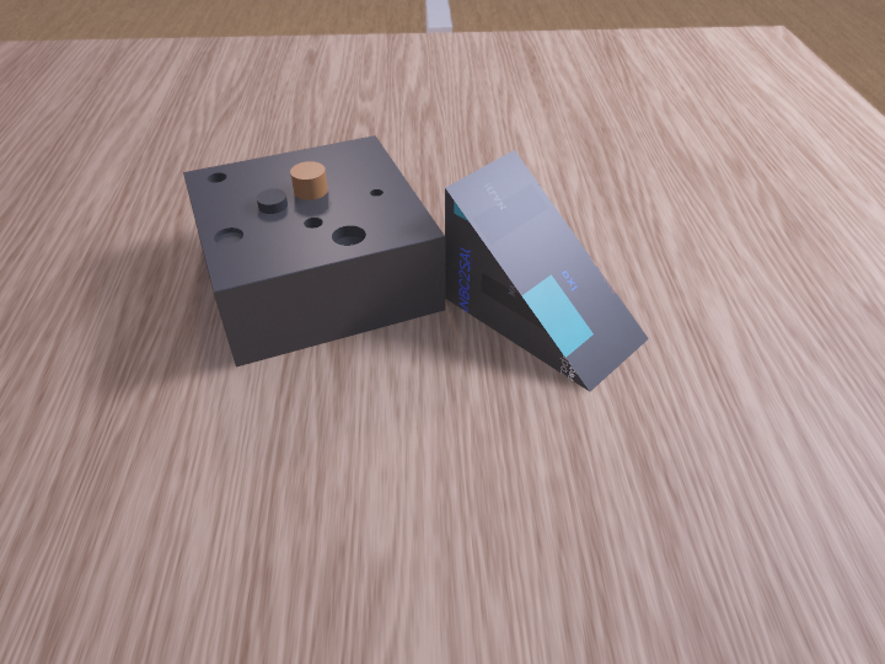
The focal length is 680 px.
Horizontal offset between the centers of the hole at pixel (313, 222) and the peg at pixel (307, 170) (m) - 0.041 metres
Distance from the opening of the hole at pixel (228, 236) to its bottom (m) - 0.004 metres
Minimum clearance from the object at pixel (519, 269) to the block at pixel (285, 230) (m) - 0.005 metres
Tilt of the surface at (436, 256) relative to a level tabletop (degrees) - 90 degrees
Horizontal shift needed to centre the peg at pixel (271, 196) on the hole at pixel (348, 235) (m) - 0.067 metres
